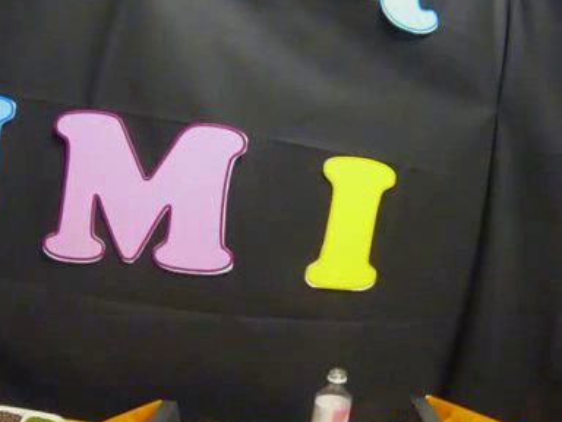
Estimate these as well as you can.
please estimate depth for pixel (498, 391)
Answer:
93.4cm
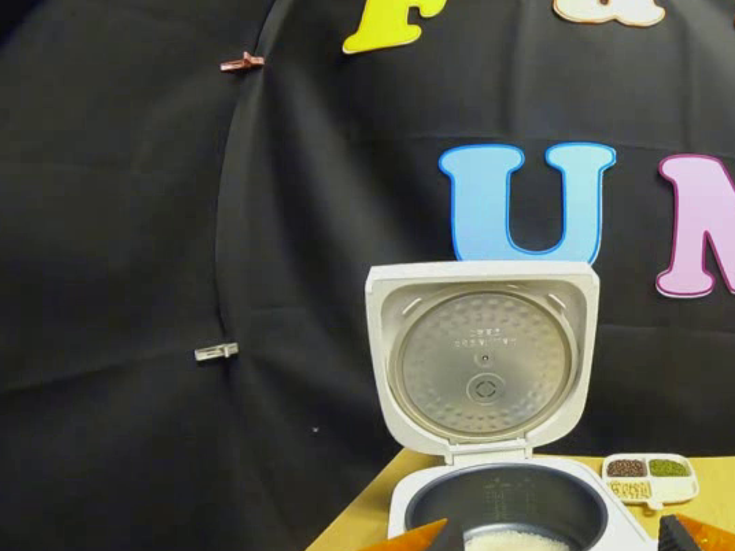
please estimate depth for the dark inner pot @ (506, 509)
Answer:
43.7cm
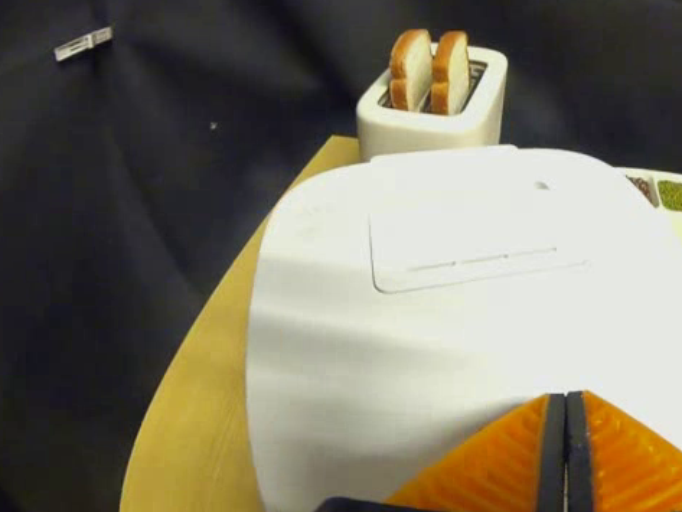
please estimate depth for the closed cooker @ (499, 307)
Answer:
19.4cm
